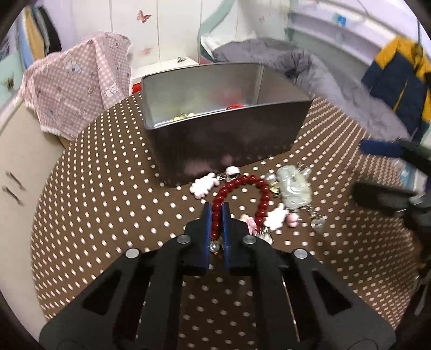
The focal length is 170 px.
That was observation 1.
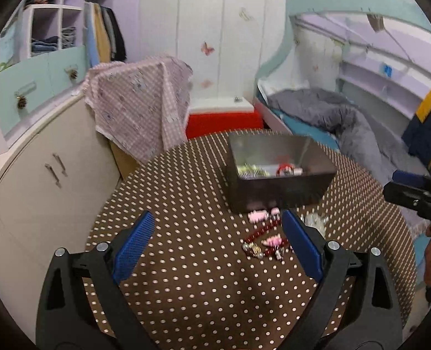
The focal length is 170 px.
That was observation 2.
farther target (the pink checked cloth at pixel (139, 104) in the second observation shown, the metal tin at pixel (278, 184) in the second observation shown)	the pink checked cloth
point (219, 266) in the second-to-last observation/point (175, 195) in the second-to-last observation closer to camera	point (219, 266) in the second-to-last observation
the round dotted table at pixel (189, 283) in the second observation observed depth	0.15 meters
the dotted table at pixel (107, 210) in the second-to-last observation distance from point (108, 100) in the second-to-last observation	0.73 meters
